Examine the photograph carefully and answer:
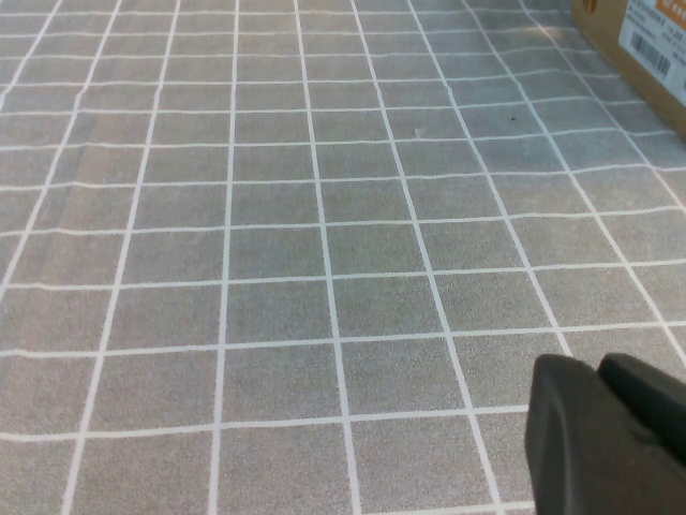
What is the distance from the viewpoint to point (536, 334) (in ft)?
0.930

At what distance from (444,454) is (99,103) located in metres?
0.318

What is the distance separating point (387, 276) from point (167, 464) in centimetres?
13.1

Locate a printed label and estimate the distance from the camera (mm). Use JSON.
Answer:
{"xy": [643, 32], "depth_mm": 434}

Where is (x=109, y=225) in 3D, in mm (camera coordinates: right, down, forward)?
(-116, -23, 331)

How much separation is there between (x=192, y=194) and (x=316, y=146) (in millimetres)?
83

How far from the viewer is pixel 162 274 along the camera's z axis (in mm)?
306

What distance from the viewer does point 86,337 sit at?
27.6 centimetres

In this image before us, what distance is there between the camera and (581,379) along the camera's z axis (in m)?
0.098

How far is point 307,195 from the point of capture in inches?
13.95

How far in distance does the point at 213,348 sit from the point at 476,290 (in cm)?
12.2

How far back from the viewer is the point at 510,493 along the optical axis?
0.750ft

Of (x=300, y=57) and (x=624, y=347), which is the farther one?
(x=300, y=57)

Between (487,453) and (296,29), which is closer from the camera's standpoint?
(487,453)

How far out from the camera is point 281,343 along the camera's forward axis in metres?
0.276

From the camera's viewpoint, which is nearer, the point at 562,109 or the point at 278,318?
the point at 278,318

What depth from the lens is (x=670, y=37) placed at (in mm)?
408

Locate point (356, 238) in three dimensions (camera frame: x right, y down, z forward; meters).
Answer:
(0.009, -0.017, 0.328)
